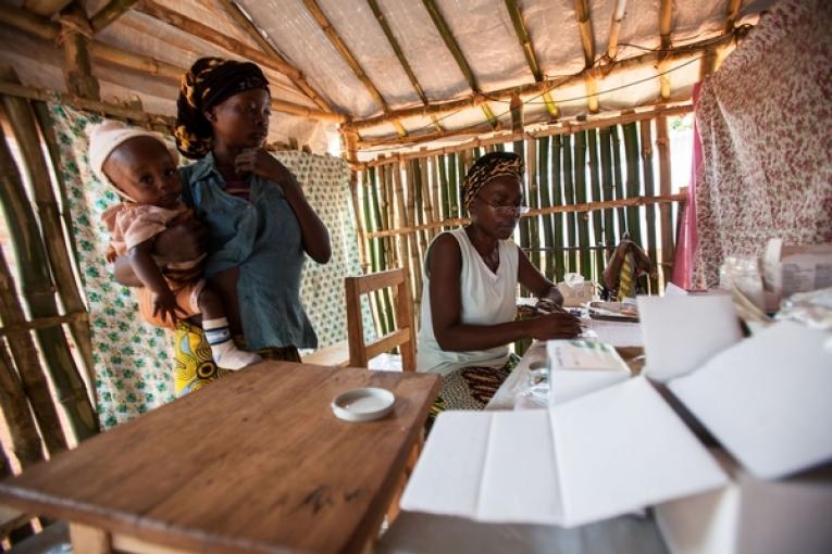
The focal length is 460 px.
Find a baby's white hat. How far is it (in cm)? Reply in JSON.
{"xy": [112, 141], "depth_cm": 89.2}
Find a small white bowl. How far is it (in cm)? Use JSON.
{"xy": [363, 404], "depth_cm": 62.2}
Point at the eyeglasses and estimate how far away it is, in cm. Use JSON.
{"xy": [508, 208], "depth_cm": 117.7}
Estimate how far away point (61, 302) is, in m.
1.35
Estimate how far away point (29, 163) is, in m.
1.30
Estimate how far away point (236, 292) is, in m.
0.94
